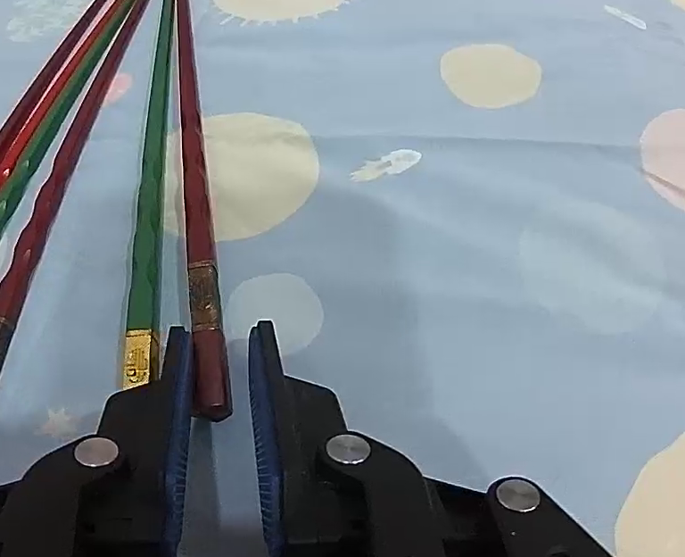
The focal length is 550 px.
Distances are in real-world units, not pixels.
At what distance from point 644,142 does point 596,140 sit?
0.060 feet

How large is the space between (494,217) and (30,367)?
0.130 meters

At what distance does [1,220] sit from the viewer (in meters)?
0.152

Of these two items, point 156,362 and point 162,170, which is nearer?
point 156,362

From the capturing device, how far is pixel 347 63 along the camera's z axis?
0.182 metres

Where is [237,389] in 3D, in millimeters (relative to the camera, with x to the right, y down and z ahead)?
(-24, 26, 125)

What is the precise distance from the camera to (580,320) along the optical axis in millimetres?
129

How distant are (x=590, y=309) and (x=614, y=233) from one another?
25 mm

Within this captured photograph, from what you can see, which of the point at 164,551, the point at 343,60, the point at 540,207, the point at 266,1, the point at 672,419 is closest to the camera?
the point at 164,551

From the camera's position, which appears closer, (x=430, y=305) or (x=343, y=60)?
(x=430, y=305)

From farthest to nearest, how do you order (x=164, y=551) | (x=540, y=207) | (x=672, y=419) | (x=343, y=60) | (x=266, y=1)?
(x=266, y=1) > (x=343, y=60) > (x=540, y=207) > (x=672, y=419) > (x=164, y=551)

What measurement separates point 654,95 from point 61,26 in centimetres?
25.5

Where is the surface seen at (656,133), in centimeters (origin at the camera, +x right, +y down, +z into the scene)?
(10.6, -4.2, 15.7)

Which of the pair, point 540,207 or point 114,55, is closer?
point 540,207

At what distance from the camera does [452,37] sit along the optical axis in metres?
0.186

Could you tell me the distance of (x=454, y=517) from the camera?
7.8 centimetres

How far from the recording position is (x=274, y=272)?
0.463ft

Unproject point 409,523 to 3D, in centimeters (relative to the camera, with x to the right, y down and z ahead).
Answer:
(1.0, 3.3, 6.9)

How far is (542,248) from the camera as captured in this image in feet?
0.457

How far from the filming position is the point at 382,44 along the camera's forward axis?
0.187m

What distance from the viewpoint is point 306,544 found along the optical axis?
0.070m

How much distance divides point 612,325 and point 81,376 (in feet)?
0.436

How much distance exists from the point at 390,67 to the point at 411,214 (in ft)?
0.206
